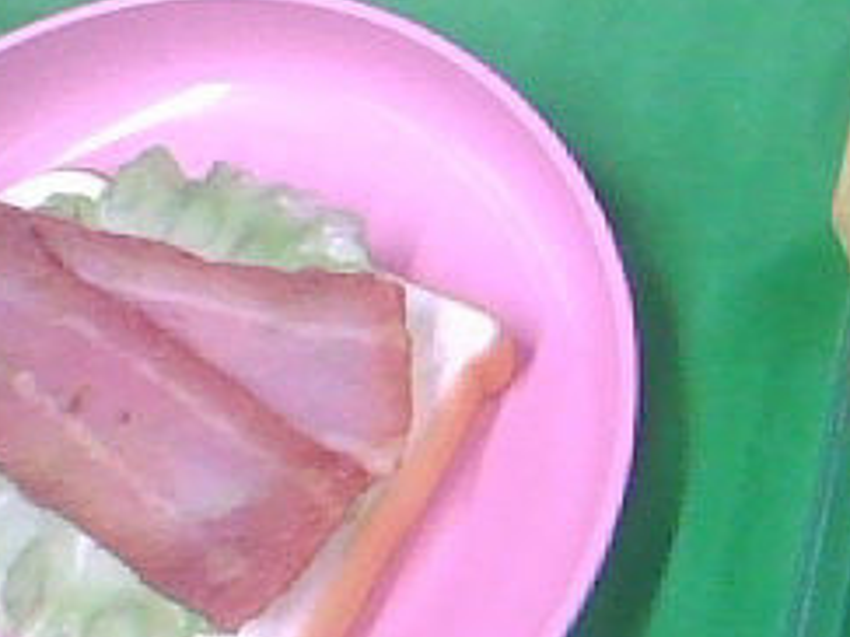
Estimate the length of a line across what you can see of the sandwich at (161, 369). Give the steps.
Real span ≈ 11.5 cm
Opposite edges: (2, 635), (271, 188)
Span in the image = √((271 − 2)² + (635 − 188)²) = 522 px
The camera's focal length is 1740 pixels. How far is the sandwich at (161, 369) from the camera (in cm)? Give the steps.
Depth = focal length × real span / span in the image = 1740 × 11.5 / 522 = 38.3 cm
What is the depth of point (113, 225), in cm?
39.6
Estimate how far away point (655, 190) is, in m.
0.406
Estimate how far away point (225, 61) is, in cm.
42.0
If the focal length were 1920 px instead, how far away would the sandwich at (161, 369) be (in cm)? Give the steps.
Depth = focal length × real span / span in the image = 1920 × 11.5 / 522 = 42.3 cm
